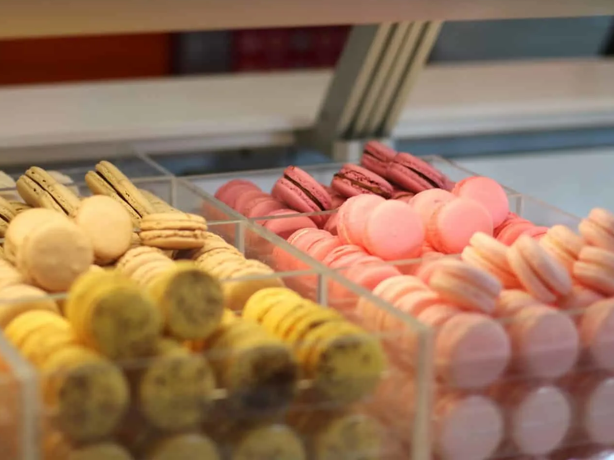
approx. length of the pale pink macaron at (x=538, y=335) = 5.5 cm
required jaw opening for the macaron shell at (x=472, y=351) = 4.1 cm
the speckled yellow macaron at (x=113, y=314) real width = 4.9 cm
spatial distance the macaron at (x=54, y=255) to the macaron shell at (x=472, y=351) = 23.1 cm
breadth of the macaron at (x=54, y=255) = 4.7 cm
